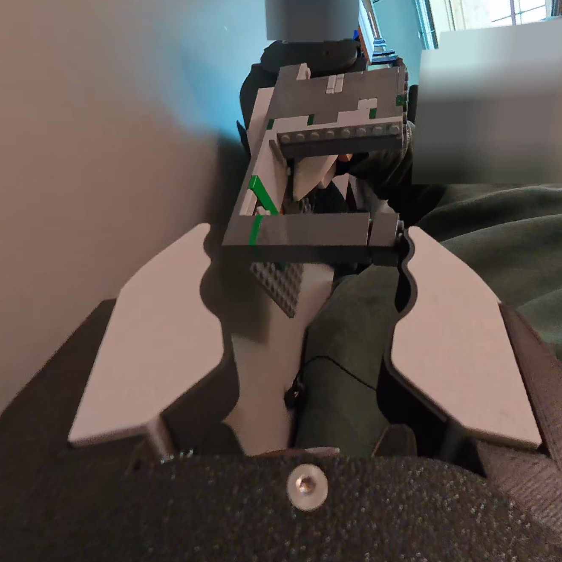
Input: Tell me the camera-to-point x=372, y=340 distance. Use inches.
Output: 11.0 inches
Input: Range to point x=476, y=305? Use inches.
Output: 3.3 inches
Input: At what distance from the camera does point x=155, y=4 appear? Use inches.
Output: 8.6 inches
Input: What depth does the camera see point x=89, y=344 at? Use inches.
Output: 3.2 inches
